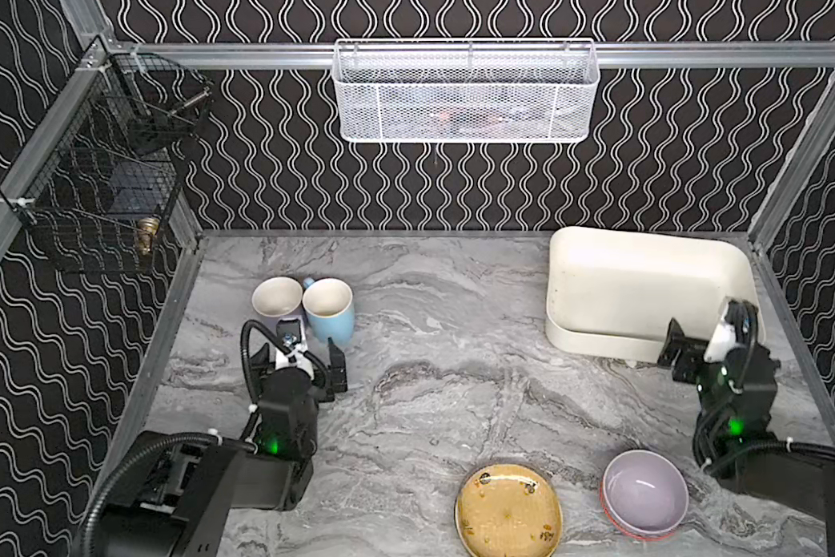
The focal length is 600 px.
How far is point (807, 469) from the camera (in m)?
0.564
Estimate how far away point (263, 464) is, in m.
0.629
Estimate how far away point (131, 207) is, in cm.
86.6
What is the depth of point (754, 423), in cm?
71.7
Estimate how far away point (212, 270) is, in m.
1.173
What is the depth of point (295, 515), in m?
0.871
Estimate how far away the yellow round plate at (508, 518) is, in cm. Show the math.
Edges: (463, 546), (554, 490)
Actual size: about 15.2 cm
Size in the image = sqrt((554 - 463)^2 + (546 - 490)^2) = 107 px
Depth = focal length * actual size / size in the image = 600 * 15.2 / 107 = 85.2 cm
